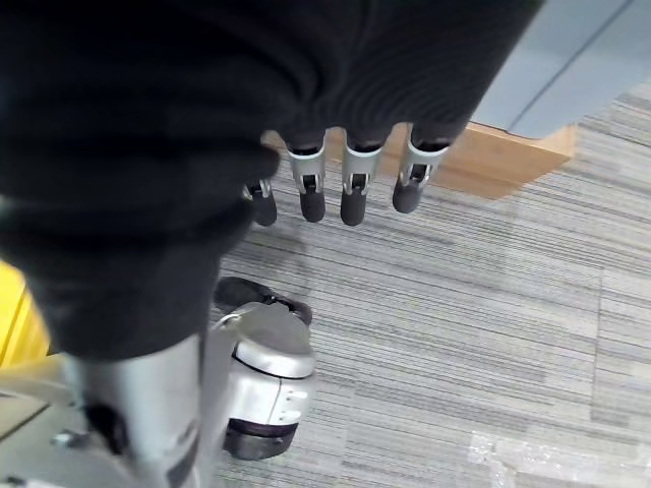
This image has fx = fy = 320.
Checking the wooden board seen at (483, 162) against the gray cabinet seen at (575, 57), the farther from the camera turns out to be the wooden board.
